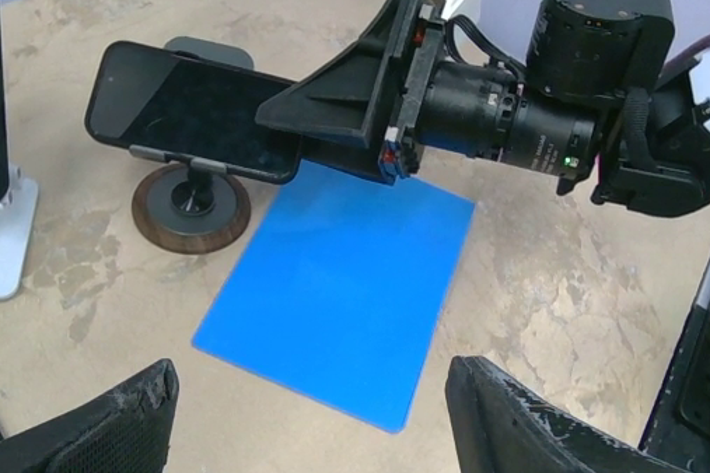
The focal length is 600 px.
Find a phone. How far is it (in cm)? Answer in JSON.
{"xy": [186, 109], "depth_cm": 41.7}
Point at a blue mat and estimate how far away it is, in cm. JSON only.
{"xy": [342, 284], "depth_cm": 47.6}
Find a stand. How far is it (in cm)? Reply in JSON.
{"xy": [189, 205], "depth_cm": 47.9}
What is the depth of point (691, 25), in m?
0.643
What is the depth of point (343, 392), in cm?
42.5
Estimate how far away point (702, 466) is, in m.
0.448
